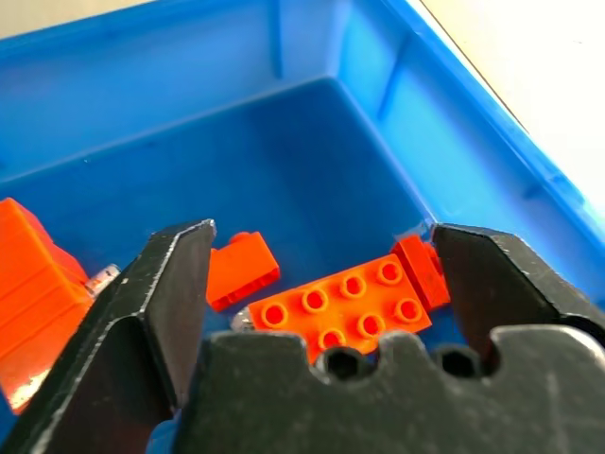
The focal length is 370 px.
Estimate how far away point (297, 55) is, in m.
0.185
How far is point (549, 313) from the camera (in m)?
0.059
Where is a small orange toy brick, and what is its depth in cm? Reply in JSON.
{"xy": [244, 267], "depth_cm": 13.8}
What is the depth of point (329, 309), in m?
0.125
